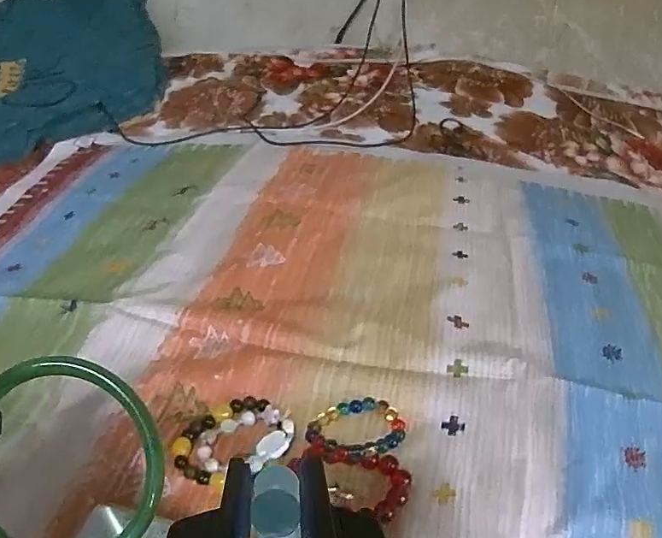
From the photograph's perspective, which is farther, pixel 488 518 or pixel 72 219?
pixel 72 219

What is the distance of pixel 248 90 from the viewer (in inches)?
36.59

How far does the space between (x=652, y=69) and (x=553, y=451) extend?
2.935ft

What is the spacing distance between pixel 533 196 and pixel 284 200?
1.042 feet

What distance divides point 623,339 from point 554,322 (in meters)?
0.070

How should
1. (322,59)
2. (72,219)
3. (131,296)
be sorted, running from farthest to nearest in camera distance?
(322,59) > (72,219) > (131,296)

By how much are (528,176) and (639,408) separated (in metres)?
0.422

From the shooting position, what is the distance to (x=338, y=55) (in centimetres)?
101.0

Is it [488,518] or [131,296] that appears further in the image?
[131,296]

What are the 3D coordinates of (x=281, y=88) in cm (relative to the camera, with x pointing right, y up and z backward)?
(-8.5, 33.7, -93.4)

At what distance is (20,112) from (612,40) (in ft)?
3.646

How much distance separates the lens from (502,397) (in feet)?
1.186

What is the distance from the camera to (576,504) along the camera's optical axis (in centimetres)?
28.7

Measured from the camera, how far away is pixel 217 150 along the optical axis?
2.422 feet

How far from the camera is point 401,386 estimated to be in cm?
37.3

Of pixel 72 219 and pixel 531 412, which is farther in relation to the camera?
pixel 72 219

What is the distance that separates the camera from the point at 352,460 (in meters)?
0.322

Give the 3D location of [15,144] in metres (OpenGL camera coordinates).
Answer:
(-0.537, 0.238, -0.782)

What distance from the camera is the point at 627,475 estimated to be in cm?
30.2

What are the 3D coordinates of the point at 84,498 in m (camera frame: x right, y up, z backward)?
(-0.152, -0.138, -0.276)

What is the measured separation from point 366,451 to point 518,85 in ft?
2.614

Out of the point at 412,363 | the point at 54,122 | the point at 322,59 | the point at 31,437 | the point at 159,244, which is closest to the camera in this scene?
the point at 31,437

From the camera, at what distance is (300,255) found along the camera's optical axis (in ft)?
1.696
